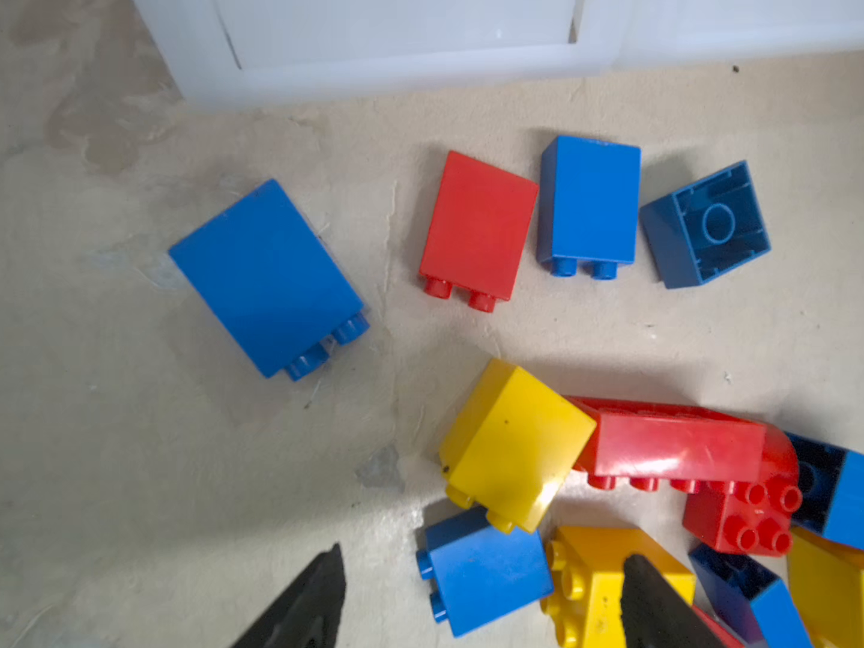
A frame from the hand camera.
Which half of the photo, left or right, would you crop off to keep the small blue brick at pixel (750, 596)?
=> Left.
Hauling the blue lego at pixel (257, 263) over to the yellow brick at pixel (517, 436), which side of the blue lego at pixel (257, 263) is the leading side, right or left?
=> Right.
If rows were numbered upward starting from the bottom edge, which of the blue lego at pixel (257, 263) or the yellow brick at pixel (517, 436) would be in a lower-numbered row?
=> The yellow brick.
Suppose the image were accidentally flipped horizontally. Would the small blue brick at pixel (750, 596) then show up to the right or left of the blue lego at pixel (257, 263)?
=> Left.
Were the photo printed and hung upside down on a wall, which of the blue lego at pixel (257, 263) or the small blue brick at pixel (750, 596) would be seen nearer the ceiling?
=> The small blue brick.
